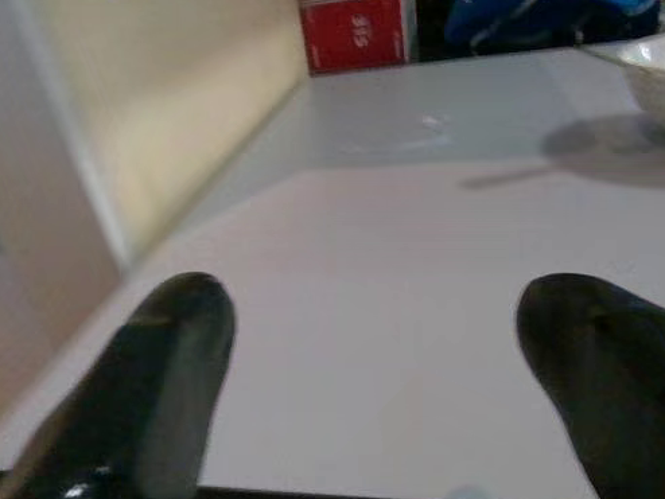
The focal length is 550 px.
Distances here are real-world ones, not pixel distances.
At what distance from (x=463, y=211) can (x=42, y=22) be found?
0.27m

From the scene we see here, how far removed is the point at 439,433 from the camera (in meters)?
0.20

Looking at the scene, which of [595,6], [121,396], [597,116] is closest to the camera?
[121,396]

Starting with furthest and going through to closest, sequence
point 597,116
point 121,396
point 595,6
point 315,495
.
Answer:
point 595,6 → point 597,116 → point 315,495 → point 121,396

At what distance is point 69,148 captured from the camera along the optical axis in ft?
1.09

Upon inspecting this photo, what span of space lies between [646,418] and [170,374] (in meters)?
0.06

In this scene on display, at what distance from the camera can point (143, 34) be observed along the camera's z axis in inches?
16.21

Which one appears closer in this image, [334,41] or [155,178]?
[155,178]

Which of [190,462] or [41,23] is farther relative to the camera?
[41,23]

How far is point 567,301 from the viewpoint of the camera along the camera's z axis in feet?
0.28

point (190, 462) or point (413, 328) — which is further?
point (413, 328)

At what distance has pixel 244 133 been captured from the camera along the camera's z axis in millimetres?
601

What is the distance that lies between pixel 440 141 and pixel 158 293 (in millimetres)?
415

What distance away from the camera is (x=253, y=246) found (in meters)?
0.36

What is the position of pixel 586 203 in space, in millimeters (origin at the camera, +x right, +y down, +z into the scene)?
(157, -28, 338)

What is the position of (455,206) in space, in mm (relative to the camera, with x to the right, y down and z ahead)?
(81, -28, 362)

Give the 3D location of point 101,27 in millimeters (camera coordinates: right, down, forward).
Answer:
(-151, -146, 363)

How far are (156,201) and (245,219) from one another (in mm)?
76

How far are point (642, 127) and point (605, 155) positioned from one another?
0.213 feet

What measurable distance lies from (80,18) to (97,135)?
7.1 cm

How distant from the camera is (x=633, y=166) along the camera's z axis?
373 millimetres

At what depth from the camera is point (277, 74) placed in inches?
29.00

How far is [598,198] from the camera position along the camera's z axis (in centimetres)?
34.2
